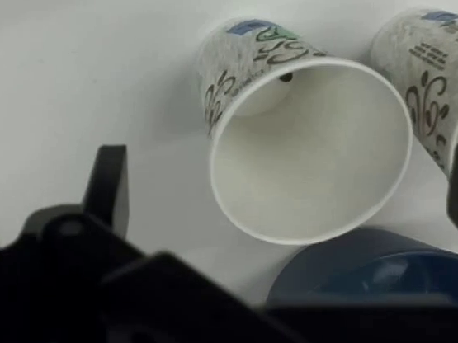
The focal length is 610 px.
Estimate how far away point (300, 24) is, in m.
0.352
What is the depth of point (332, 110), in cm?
31.3
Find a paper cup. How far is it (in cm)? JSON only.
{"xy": [304, 111], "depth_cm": 33.4}
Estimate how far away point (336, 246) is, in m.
0.396
